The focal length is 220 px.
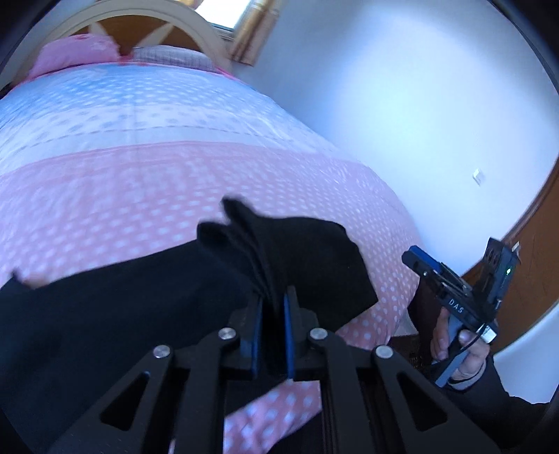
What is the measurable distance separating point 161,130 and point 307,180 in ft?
1.040

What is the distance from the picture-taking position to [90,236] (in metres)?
0.160

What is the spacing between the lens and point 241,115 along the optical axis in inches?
22.39

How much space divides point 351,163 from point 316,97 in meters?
1.309

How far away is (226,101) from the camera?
62.4cm

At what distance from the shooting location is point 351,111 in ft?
4.540

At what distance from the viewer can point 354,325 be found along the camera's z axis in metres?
0.236

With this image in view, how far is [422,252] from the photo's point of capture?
240 mm

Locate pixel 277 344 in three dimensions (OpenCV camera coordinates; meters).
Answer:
(0.003, 0.057, 0.106)

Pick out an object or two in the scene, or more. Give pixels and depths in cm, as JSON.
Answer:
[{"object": "white wall", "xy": [402, 105], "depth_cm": 106.3}]

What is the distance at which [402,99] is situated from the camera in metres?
1.045

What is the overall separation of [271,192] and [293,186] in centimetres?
6.5

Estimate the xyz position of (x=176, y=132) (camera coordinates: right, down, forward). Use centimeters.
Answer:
(-18.9, -21.0, 35.1)

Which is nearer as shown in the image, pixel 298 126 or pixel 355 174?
pixel 355 174

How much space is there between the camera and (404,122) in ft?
3.578

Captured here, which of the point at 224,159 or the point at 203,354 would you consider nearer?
the point at 203,354

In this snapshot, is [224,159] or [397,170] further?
[397,170]

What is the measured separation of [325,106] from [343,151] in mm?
1079
